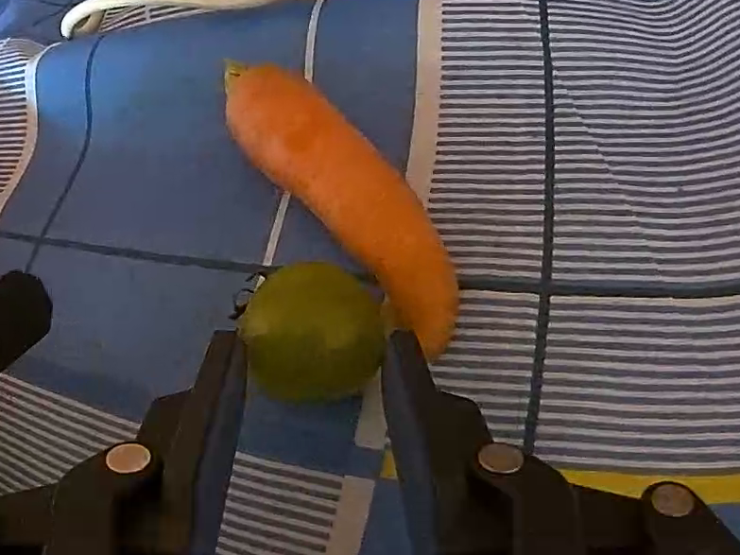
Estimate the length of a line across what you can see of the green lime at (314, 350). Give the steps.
Physical span ≈ 3.2 cm
Endpoints: (309, 262), (318, 403)
Apparent span = √((318 - 309)² + (403 - 262)²) = 141 px
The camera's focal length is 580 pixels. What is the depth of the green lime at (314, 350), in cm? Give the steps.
Distance from the camera = focal length · physical span / apparent span = 580 · 3.2 / 141 = 13.2 cm
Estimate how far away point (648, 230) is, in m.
0.128
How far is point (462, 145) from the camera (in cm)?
16.1
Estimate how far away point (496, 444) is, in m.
0.079
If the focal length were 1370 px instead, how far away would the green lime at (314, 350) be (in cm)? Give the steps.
Distance from the camera = focal length · physical span / apparent span = 1370 · 3.2 / 141 = 31.1 cm
